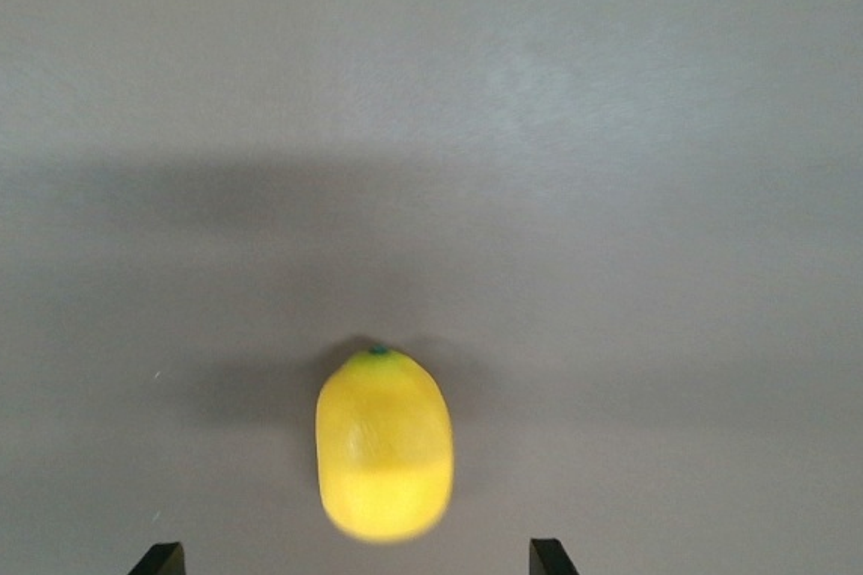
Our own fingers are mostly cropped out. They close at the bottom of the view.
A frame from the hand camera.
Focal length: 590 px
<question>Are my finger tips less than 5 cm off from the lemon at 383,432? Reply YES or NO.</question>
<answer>NO</answer>
